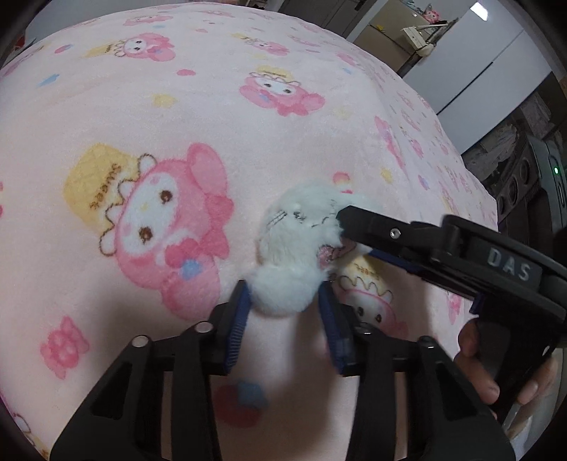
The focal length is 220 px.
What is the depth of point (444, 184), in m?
0.386
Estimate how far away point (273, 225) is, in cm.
11.7
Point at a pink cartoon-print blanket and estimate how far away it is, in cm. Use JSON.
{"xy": [142, 106], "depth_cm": 10.4}
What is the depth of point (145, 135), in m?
0.100
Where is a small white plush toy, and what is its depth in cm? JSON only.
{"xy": [298, 245], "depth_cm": 11.2}
